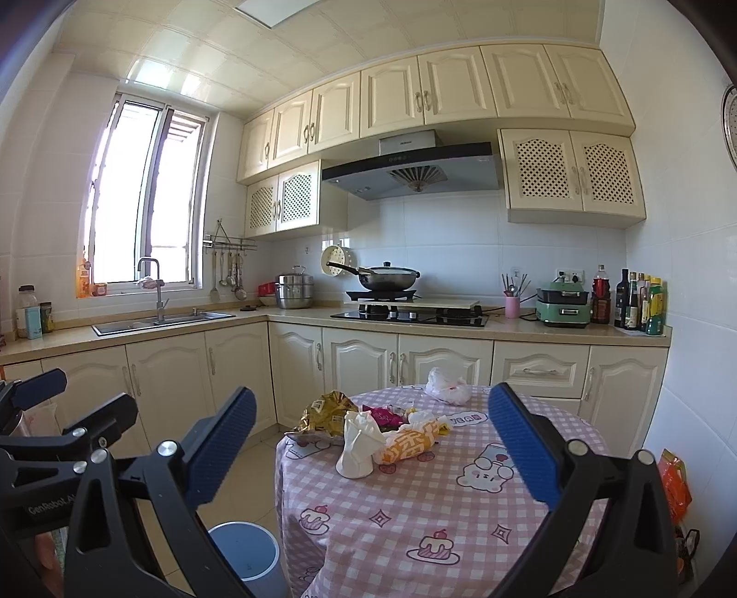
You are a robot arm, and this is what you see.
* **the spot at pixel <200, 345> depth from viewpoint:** 117.1 cm
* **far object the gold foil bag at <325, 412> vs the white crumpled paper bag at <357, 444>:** the gold foil bag
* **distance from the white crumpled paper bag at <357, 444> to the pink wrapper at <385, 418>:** 11.1 cm
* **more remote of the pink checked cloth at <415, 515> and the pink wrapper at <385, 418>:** the pink wrapper
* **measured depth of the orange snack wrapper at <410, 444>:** 38.5 cm
